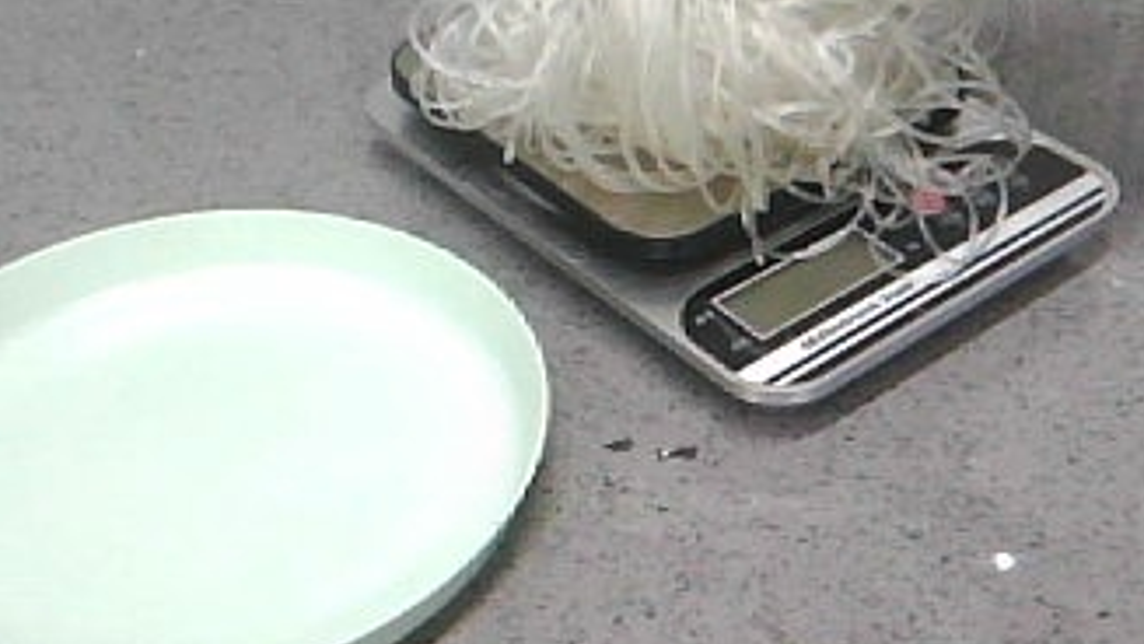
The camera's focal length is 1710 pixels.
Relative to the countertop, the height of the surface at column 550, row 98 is five centimetres.
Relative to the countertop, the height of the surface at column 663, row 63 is seven centimetres.
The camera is thirty centimetres above the countertop.
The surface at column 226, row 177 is zero centimetres above the countertop.
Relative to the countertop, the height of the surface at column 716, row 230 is three centimetres.
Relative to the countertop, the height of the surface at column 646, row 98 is six centimetres.
